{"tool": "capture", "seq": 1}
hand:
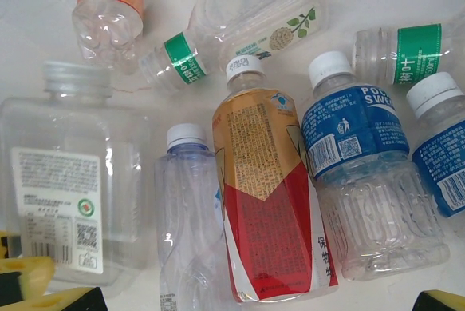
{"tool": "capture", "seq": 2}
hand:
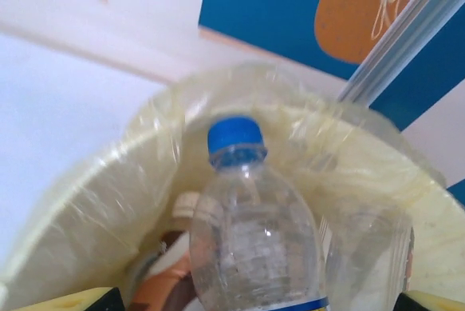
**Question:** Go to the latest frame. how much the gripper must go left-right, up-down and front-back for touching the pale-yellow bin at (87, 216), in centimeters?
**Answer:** Left: 7.5cm; up: 0.2cm; forward: 4.7cm

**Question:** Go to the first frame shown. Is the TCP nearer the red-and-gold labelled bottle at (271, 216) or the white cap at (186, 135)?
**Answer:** The red-and-gold labelled bottle

